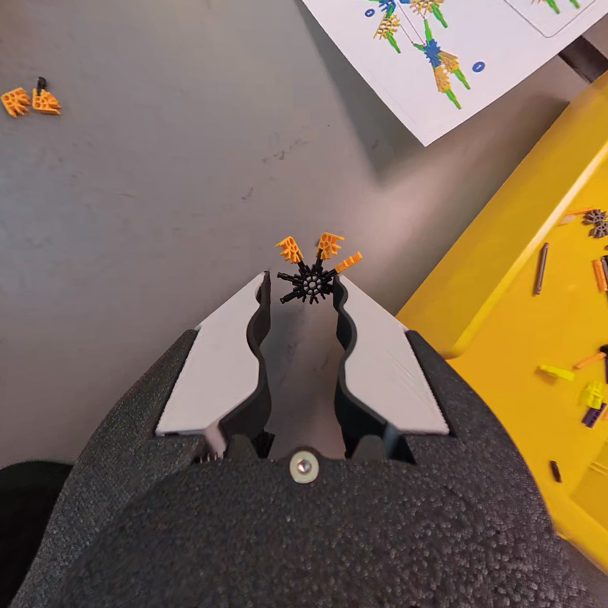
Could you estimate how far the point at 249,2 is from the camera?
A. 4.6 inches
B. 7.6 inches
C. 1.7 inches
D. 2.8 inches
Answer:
B.
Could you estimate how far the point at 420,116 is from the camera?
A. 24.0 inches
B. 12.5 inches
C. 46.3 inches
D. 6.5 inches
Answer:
D.
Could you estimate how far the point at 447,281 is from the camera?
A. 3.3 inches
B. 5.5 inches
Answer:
B.
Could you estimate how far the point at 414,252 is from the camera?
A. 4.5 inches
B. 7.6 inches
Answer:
B.
